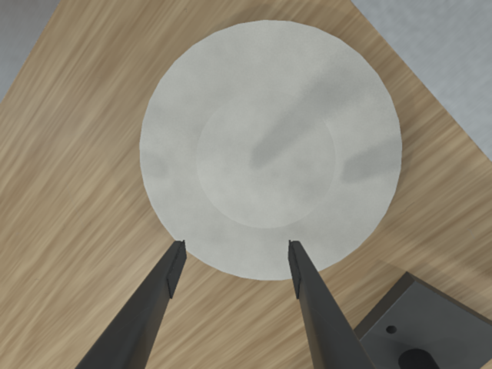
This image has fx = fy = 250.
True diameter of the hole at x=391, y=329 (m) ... 0.010
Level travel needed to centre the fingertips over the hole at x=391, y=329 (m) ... 0.169
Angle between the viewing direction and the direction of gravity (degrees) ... 16
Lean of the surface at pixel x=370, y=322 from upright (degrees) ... 1
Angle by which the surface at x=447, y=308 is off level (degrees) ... 0
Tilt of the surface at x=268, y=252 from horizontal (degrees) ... 17
